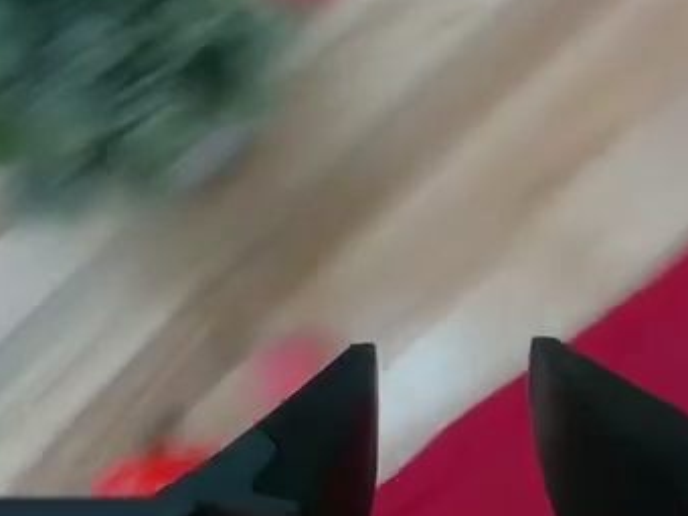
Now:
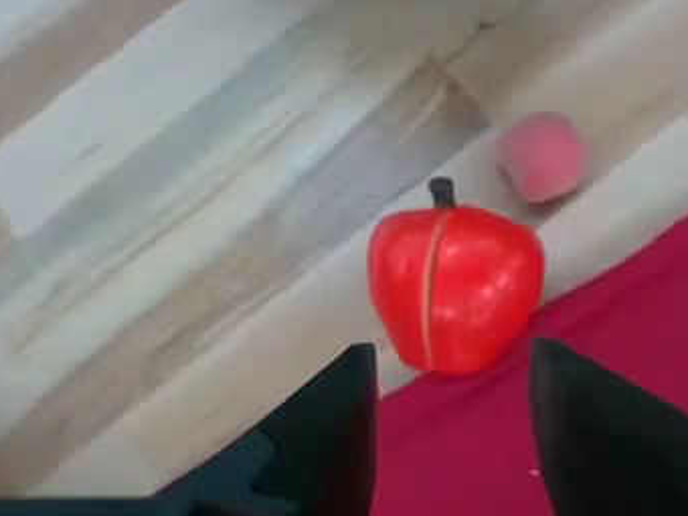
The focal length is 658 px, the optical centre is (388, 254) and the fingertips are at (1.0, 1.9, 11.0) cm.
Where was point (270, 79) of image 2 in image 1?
[47, 327]
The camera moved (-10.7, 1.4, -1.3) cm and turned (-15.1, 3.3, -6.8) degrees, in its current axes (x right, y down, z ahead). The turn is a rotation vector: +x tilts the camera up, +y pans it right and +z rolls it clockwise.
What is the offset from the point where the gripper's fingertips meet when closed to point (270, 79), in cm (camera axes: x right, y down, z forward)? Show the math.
Match in image 1: (47, 327)
Lens distortion: small
With the camera's turn undone = (47, 327) rotated by (15.1, -3.3, 6.8) degrees = (-4, 107)
Shift in x = -4 − 270 = -274 px
Pixels from centre = -4 − 388 = -392 px
Depth = (focal length × move right − pixels from centre × move ahead) ÷ shift = (658 × (-10.7) − (-392) × (-1.3)) ÷ (-274) = (-7040.6 − 509.6) ÷ (-274) = -7550.2 ÷ (-274) = 27.6 cm
Right of the camera = (x − centre x) × depth ÷ focal length = (270 − 388) × 27.6 ÷ 658 = -4.9 cm
Down from the camera = (y − centre y) × depth ÷ focal length = (79 − 254) × 27.6 ÷ 658 = -7.3 cm
Offset = (right, down, depth) − fingertips = (-4.9, -7.3, 27.6) − (1.0, 1.9, 11.0) = (-5.9, -9.2, 16.6) cm
Would closing now pinch that exact spot? no
